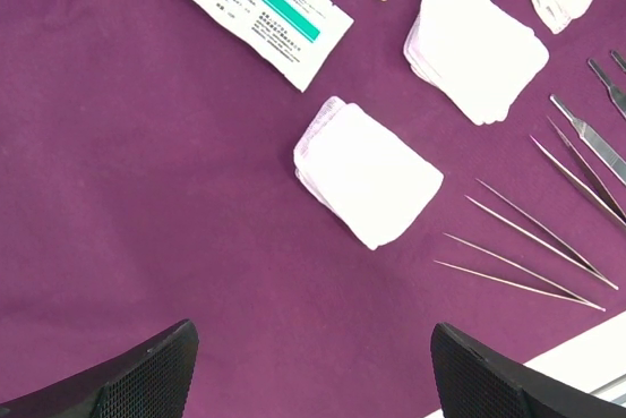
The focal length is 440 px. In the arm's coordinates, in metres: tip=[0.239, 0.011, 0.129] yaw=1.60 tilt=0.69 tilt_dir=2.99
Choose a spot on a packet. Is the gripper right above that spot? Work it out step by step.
Packet: pixel (275, 24)
Going straight down, the gripper lands at: (287, 275)
Error right in the picture ≈ -0.005 m
Error up in the picture ≈ 0.132 m
Picture right, in the arm's axes = (cos(yaw), sin(yaw)) = (cos(1.60), sin(1.60)) = (-0.029, 1.000)
Picture up, in the arm's axes = (-sin(yaw), cos(yaw)) = (-1.000, -0.029)
Move = error right × picture right + error up × picture up = -0.005 × (-0.029, 1.000) + 0.132 × (-1.000, -0.029) = (-0.132, -0.009) m
New position = tip + move = (0.239, 0.011) + (-0.132, -0.009) = (0.107, 0.002) m
Length of the move = √((-0.132)² + (-0.009)²) = 0.132 m
Lined up (within 0.02 m)? 0.132 ≥ 0.02, so no
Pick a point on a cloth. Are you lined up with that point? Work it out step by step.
Cloth: pixel (116, 205)
Going straight down, the gripper lands at: (287, 275)
Error right in the picture ≈ -0.090 m
Error up in the picture ≈ 0.041 m
Picture right, in the arm's axes = (cos(yaw), sin(yaw)) = (cos(1.60), sin(1.60)) = (-0.029, 1.000)
Picture up, in the arm's axes = (-sin(yaw), cos(yaw)) = (-1.000, -0.029)
Move = error right × picture right + error up × picture up = -0.090 × (-0.029, 1.000) + 0.041 × (-1.000, -0.029) = (-0.038, -0.091) m
New position = tip + move = (0.239, 0.011) + (-0.038, -0.091) = (0.201, -0.080) m
Length of the move = √((-0.038)² + (-0.091)²) = 0.099 m
Lined up (within 0.02 m)? 0.099 ≥ 0.02, so no
